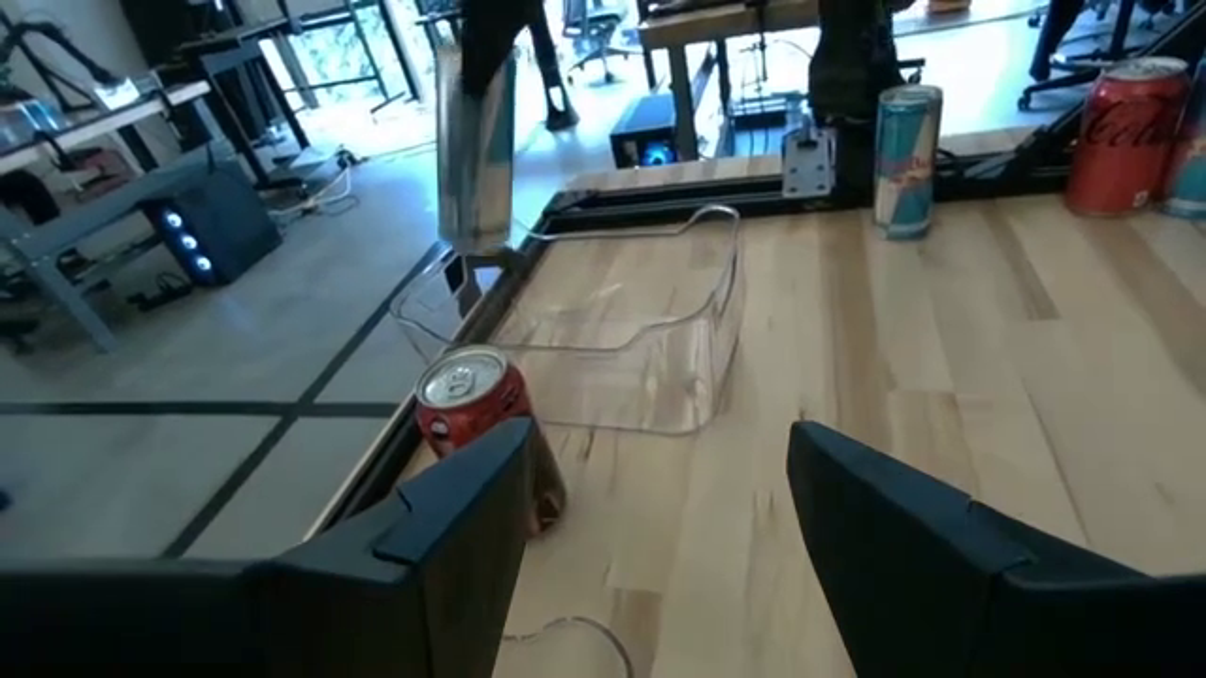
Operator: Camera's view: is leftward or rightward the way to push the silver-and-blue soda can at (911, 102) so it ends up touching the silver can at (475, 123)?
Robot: leftward
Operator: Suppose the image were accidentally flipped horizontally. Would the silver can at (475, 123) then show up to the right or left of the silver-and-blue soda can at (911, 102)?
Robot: right
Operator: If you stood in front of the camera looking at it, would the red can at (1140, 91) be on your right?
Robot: no
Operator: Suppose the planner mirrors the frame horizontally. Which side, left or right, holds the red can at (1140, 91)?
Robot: left
